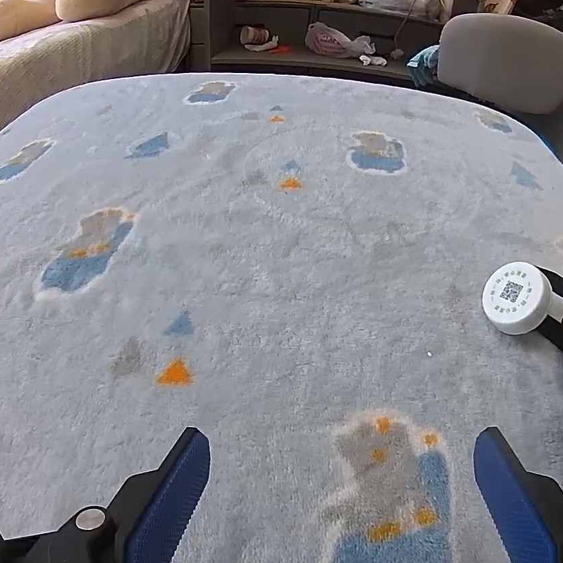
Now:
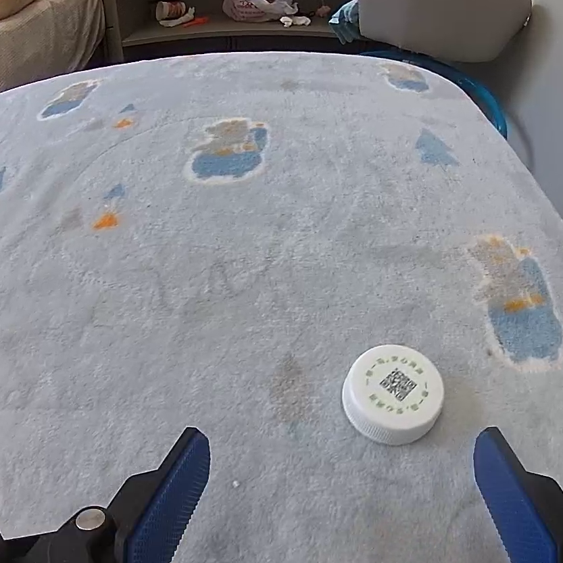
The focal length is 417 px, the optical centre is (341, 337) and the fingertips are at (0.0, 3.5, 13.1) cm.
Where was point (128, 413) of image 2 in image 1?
[340, 305]
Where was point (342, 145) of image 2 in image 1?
[459, 164]
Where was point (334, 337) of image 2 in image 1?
[480, 279]
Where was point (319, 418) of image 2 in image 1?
[478, 323]
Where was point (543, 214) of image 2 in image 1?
out of view
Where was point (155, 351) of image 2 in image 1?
[356, 270]
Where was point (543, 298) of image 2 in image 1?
out of view
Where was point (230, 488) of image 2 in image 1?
[425, 356]
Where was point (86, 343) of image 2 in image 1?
[295, 258]
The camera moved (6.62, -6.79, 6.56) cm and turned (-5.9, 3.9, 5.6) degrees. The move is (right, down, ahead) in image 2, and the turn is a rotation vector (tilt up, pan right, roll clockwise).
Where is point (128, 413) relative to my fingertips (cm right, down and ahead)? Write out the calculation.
Match in image 1: (340, 305)
Lens distortion: too large to triangulate
Depth by eye ≈ 14.7 cm
Right of the camera ≈ -8.4 cm
Down from the camera ≈ 3.0 cm
From the fingertips = (right, down, depth) - fingertips = (-8.4, 3.0, 14.7) - (0.0, 3.5, 13.1) = (-8.4, -0.5, 1.6) cm
Would the fingertips close on that exact spot? no
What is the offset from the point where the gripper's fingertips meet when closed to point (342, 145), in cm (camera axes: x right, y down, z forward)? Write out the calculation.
Match in image 1: (459, 164)
Lens distortion: too large to triangulate
Depth by eye ≈ 27.0 cm
Right of the camera ≈ 0.0 cm
Down from the camera ≈ -13.4 cm
From the fingertips = (right, down, depth) - fingertips = (0.0, -13.4, 27.0) - (0.0, 3.5, 13.1) = (0.0, -16.9, 13.9) cm
Would the fingertips close on that exact spot? no
